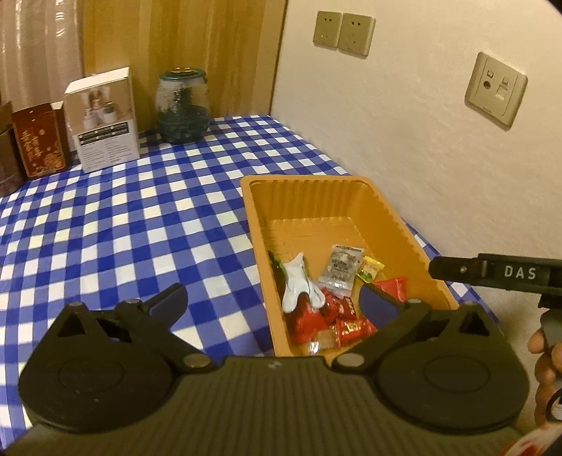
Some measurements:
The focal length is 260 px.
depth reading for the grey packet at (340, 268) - 31.2 centimetres.
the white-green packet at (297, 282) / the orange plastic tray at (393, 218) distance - 18.1 centimetres.
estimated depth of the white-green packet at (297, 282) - 26.0 centimetres.
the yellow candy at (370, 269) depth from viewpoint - 33.3 centimetres.
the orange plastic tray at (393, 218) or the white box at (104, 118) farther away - The white box.
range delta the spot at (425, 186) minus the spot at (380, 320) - 28.7 centimetres.
